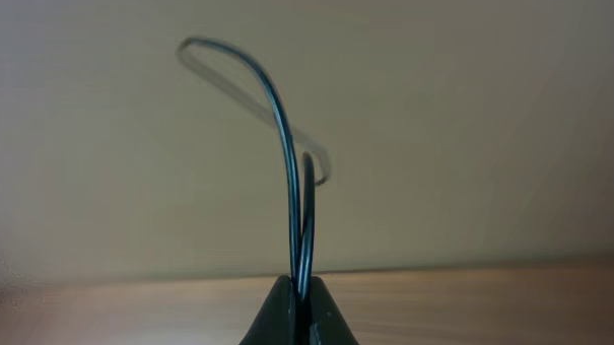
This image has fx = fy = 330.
Looking at this photo, what's the depth of point x=98, y=85? Tell me briefly.
The camera sees point x=98, y=85 at a depth of 40.7 cm.
So how far away from us is point x=52, y=19 in this picture? Tell me briefly.
Seen from the camera, point x=52, y=19 lies at a depth of 35.6 cm.
I'm trying to tell which is farther from the camera, point x=278, y=31 or point x=73, y=147. Tell me briefly.
Of the pair point x=278, y=31 and point x=73, y=147, the one farther out is point x=73, y=147.
Which is the more faraway one, point x=418, y=51 or point x=586, y=315? Tell me briefly.
Of the two, point x=418, y=51 and point x=586, y=315, the farther is point x=586, y=315.
Give an estimate of the distance between point x=73, y=147 and point x=278, y=31. Tell me briefly.
A straight line from point x=73, y=147 to point x=278, y=31 would be 36.9 cm long.
Depth reading at point x=602, y=74? Tell me briefly.
Point x=602, y=74 is at a depth of 32.1 cm.
I'm wondering how far point x=586, y=315 is from point x=418, y=51. Tell me briefly.
distance from point x=418, y=51 to point x=586, y=315 is roughly 40.5 cm
Tell me the distance between point x=98, y=85 and point x=52, y=19. Tell me briefly.
Taking depth into account, point x=98, y=85 and point x=52, y=19 are 8.1 cm apart.
